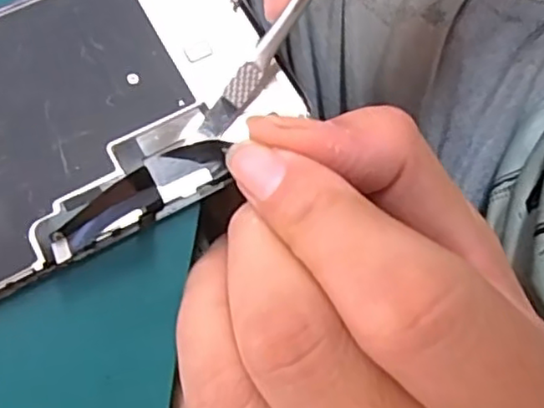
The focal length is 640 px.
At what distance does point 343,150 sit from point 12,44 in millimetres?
89

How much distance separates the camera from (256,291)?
129 millimetres

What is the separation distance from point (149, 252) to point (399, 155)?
6.2cm

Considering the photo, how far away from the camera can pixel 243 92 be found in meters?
0.161

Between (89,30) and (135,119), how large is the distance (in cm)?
2.9

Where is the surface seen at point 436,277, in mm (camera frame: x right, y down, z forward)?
(26, 12, 111)

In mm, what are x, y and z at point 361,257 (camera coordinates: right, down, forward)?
(15, 9, 117)

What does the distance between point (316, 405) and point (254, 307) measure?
0.066 feet

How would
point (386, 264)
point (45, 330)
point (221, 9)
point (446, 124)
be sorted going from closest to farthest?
point (386, 264)
point (45, 330)
point (221, 9)
point (446, 124)

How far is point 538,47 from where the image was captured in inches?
18.41

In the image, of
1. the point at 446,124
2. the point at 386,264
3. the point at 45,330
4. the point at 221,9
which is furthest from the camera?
the point at 446,124

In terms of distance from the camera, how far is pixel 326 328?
0.120 meters

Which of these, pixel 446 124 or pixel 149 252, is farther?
pixel 446 124

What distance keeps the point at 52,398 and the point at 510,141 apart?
1.193 feet

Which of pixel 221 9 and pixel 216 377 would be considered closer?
pixel 216 377

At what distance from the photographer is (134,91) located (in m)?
0.161

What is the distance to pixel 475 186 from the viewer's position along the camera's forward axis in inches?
17.38

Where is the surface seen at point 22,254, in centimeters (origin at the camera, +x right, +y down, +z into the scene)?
(-5.8, 1.2, 14.4)

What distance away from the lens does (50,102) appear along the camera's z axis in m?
0.155

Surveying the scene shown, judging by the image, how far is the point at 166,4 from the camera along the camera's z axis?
0.558 feet

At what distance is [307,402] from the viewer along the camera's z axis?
0.394 ft

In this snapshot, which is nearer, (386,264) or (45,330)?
(386,264)
